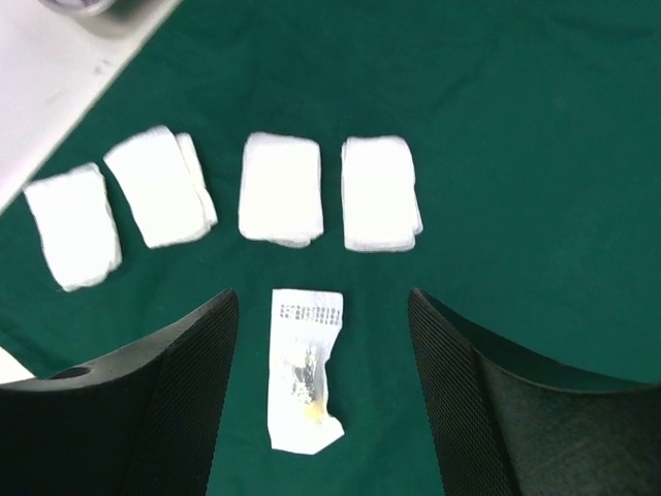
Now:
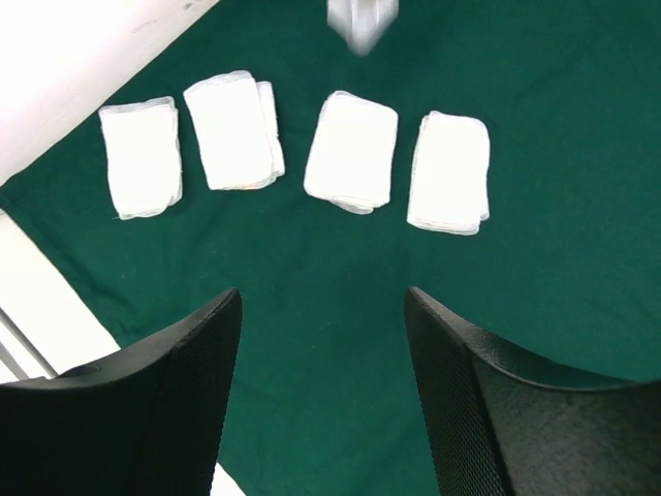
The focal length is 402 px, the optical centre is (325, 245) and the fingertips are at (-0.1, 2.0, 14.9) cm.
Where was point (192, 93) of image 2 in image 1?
[112, 156]
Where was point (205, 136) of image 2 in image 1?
[134, 197]
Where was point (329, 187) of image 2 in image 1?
[264, 227]
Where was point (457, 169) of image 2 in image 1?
[383, 190]
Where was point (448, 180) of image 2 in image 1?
[377, 201]
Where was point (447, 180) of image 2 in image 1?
[375, 201]
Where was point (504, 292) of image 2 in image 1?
[451, 298]
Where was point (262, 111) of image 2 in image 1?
[186, 162]
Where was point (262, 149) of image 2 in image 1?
[192, 200]
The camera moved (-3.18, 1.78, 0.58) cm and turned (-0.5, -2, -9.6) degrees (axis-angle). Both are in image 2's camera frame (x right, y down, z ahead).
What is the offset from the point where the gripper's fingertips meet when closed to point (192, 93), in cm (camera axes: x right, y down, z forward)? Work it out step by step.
Same point in image 1: (112, 156)
Lens distortion: small
Corrected for the turn = (112, 156) rotated by (0.5, 2, 9.6) degrees = (147, 121)
Shift in x = 147 − 192 = -45 px
Pixels from centre = 147 − 325 = -178 px
Depth = (focal length × move right − pixels from centre × move ahead) ÷ shift = (402 × (-3.18) − (-178) × 0.58) ÷ (-45) = (-1278.36 − (-103.24)) ÷ (-45) = -1175.12 ÷ (-45) = 26.1 cm
Right of the camera ≈ -8.8 cm
Down from the camera ≈ -10.0 cm
Offset = (right, down, depth) − fingertips = (-8.8, -10.0, 26.1) − (-0.1, 2.0, 14.9) = (-8.7, -12.0, 11.2) cm
Between the fingers? no
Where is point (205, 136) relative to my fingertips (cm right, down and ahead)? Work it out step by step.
Same point in image 1: (134, 197)
Lens distortion: small
Corrected for the turn = (134, 197) rotated by (0.5, 2, 9.6) degrees = (161, 165)
Shift in x = 161 − 205 = -44 px
Pixels from centre = 161 − 325 = -164 px
Depth = (focal length × move right − pixels from centre × move ahead) ÷ shift = (402 × (-3.18) − (-164) × 0.58) ÷ (-44) = (-1278.36 − (-95.12)) ÷ (-44) = -1183.24 ÷ (-44) = 26.9 cm
Right of the camera = (x − centre x) × depth ÷ focal length = (205 − 325) × 26.9 ÷ 402 = -8.0 cm
Down from the camera = (y − centre y) × depth ÷ focal length = (136 − 245) × 26.9 ÷ 402 = -7.3 cm
Offset = (right, down, depth) − fingertips = (-8.0, -7.3, 26.9) − (-0.1, 2.0, 14.9) = (-7.9, -9.3, 12.0) cm
Between the fingers? no
